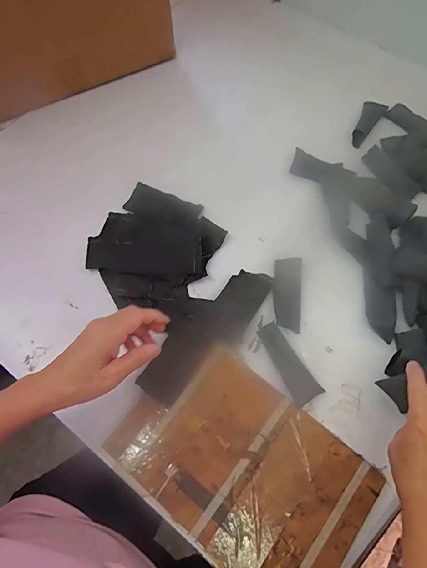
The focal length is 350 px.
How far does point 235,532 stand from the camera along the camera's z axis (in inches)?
14.69

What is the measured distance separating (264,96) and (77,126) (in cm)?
33.9

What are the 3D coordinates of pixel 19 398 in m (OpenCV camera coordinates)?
(-0.172, 0.102, 0.309)

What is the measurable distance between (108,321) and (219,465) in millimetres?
210

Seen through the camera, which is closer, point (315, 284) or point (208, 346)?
point (208, 346)

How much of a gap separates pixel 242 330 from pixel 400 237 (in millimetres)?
287

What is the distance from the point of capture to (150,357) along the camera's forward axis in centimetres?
35.3

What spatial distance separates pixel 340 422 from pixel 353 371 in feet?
0.218

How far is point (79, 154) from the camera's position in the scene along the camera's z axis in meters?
0.594

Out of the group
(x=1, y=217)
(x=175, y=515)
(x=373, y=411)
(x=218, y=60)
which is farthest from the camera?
(x=218, y=60)

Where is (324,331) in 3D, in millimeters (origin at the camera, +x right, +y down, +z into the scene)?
(150, 64, 471)

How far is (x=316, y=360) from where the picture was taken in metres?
0.453

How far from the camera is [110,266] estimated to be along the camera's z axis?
0.498 m

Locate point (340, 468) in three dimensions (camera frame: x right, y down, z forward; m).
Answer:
(0.145, 0.210, 0.396)

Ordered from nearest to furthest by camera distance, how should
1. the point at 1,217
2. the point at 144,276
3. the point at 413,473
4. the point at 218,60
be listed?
1. the point at 413,473
2. the point at 144,276
3. the point at 1,217
4. the point at 218,60

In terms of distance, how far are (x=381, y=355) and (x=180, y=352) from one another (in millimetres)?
261

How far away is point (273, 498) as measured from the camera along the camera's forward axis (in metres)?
0.385

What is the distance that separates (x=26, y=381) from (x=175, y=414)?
17.2cm

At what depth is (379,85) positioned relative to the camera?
0.645 metres

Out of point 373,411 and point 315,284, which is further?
point 315,284

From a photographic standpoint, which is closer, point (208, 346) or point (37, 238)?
point (208, 346)

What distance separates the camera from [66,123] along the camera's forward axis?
0.640 meters

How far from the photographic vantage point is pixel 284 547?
0.367 meters
